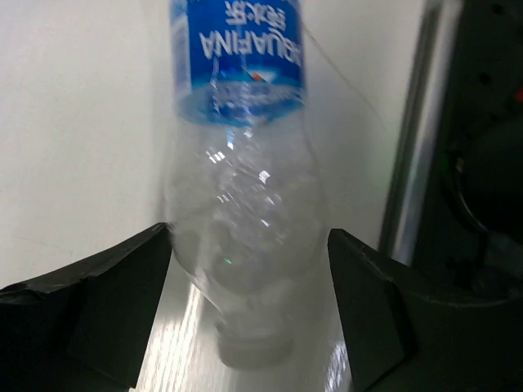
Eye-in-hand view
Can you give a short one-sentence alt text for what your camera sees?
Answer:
A clear plastic bottle with a blue label sits between two black gripper fingers above a pale surface.
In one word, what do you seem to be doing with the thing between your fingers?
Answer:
Grasping
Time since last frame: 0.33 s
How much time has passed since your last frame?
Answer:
It has been 0.33 s since the last frame.
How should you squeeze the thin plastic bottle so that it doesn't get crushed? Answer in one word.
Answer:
Gently
